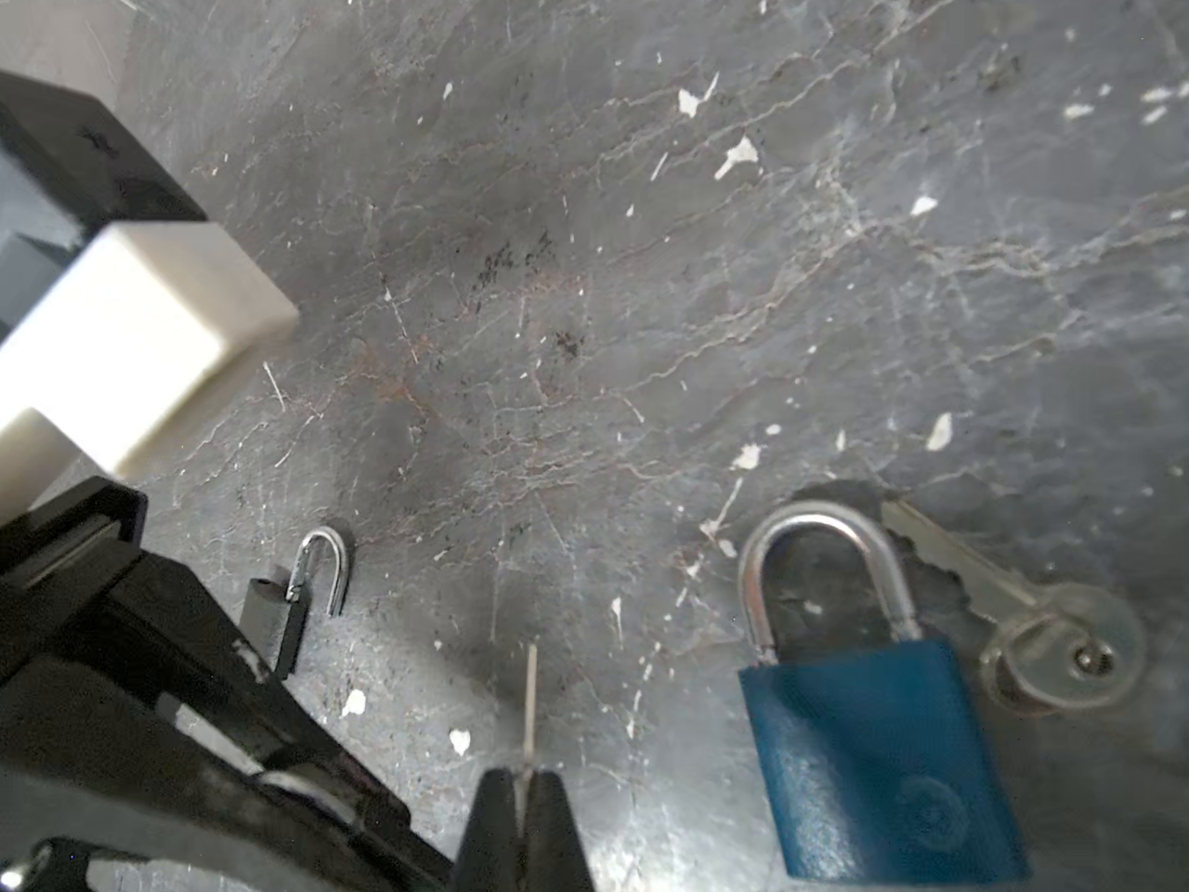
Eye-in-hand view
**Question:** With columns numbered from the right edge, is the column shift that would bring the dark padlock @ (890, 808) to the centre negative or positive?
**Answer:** positive

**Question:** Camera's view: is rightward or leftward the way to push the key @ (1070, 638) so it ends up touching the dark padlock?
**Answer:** leftward

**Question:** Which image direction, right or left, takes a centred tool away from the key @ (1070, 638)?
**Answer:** left

